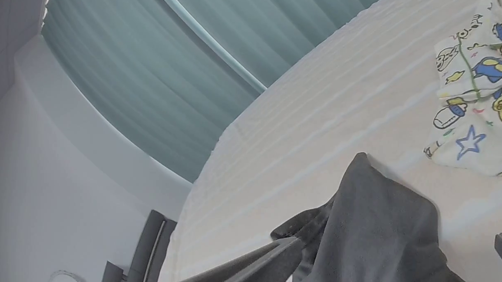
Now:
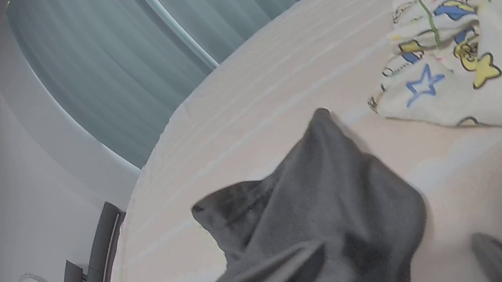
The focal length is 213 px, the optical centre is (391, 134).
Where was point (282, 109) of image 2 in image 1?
[344, 146]
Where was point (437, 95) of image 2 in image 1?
[480, 152]
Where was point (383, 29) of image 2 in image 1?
[428, 73]
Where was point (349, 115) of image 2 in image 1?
[407, 159]
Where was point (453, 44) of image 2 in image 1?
[492, 99]
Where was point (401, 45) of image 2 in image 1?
[449, 100]
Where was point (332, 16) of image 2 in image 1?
[378, 53]
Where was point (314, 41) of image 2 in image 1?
[364, 79]
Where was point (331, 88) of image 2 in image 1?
[388, 130]
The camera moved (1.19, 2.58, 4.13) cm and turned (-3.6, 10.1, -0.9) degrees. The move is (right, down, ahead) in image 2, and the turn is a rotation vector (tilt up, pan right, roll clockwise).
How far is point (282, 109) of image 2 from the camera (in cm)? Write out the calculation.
In image 1: (344, 146)
Lens distortion: too large to triangulate
Depth ≈ 22.6 cm
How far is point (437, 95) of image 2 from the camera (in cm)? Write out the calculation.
In image 1: (480, 152)
Lens distortion: small
Corrected for the turn = (480, 152) rotated by (3.6, -10.1, 0.9) degrees = (438, 139)
Disparity in y = 139 - 95 = 44 px
Pixels from centre = 139 - 134 = 5 px
Depth = (focal length × move down - pixels from centre × move ahead) / disparity = (213 × 2.58 - 5 × 4.13) / 44 = (549.54 - 20.65) / 44 = 528.89 / 44 = 12.0 cm
